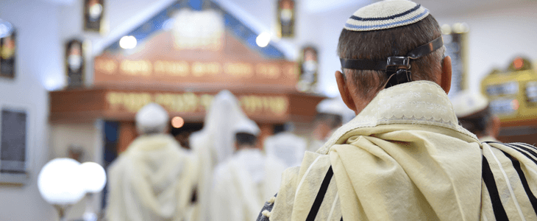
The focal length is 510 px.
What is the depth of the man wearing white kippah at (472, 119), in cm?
307.4
